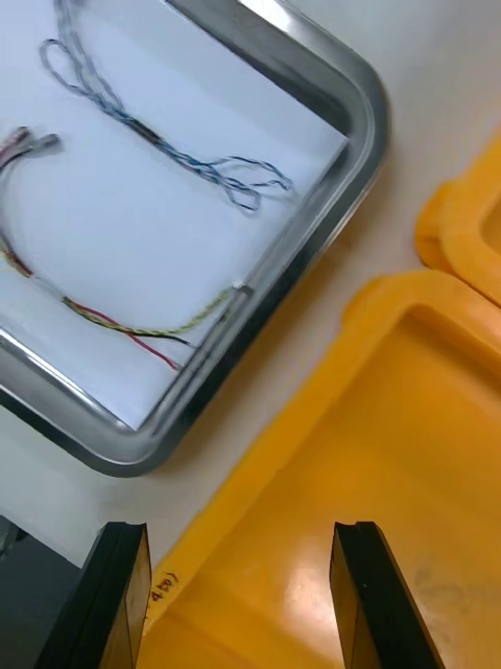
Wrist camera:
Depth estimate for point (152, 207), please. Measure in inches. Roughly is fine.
Around 9 inches.

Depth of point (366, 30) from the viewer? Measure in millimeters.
I'd estimate 208 millimeters.

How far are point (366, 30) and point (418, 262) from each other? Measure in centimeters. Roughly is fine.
My estimate is 12 centimeters.

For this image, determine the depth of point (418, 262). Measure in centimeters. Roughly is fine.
It's about 23 centimeters away.

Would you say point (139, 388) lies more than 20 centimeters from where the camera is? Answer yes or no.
Yes.

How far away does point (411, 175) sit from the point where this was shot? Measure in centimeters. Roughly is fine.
22 centimeters or so.

